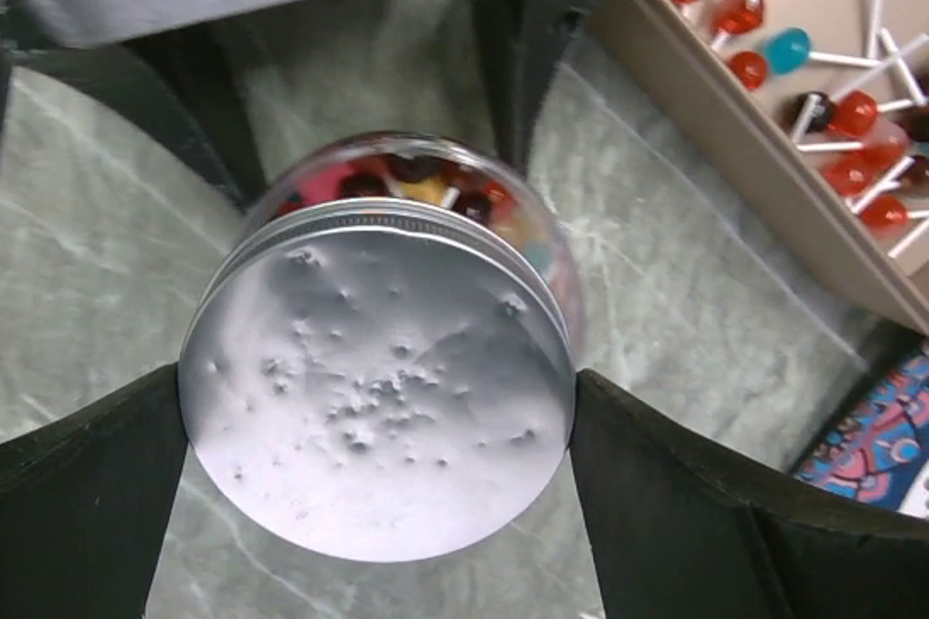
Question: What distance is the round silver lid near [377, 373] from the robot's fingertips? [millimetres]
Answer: 17 millimetres

